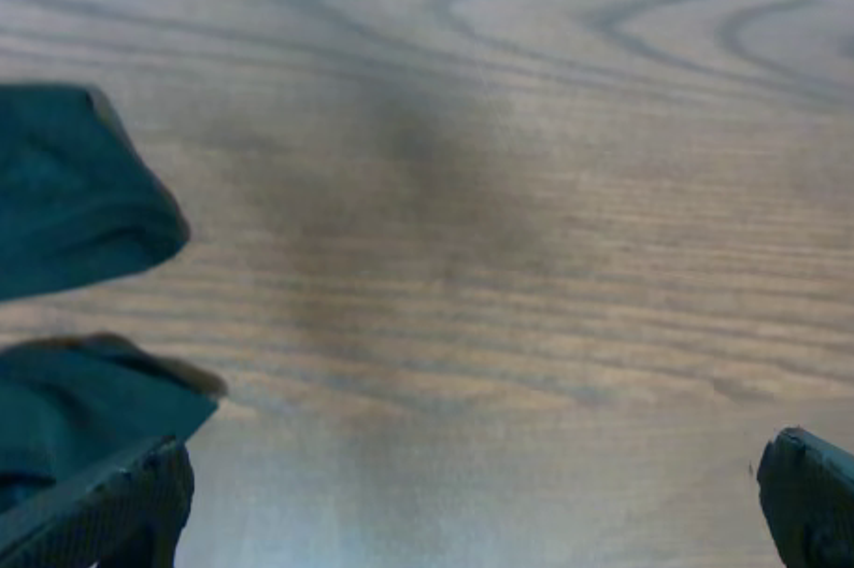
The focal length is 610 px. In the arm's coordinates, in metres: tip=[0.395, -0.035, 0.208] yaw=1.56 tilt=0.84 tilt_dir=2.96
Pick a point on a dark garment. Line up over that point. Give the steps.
Dark garment: pixel (28, 210)
Where the gripper would land: (390, 474)
Error right in the picture ≈ -0.177 m
Error up in the picture ≈ 0.112 m
Picture right, in the arm's axes = (cos(yaw), sin(yaw)) = (cos(1.56), sin(1.56)) = (0.011, 1.000)
Picture up, in the arm's axes = (-sin(yaw), cos(yaw)) = (-1.000, 0.011)
Move = error right · picture right + error up · picture up = -0.177 · (0.011, 1.000) + 0.112 · (-1.000, 0.011) = (-0.114, -0.176) m
Goal = tip + move = (0.395, -0.035) + (-0.114, -0.176) = (0.281, -0.211) m
Length of the move = √((-0.114)² + (-0.176)²) = 0.210 m
Lined up before moving (within 0.02 m)? 0.210 ≥ 0.02, so no
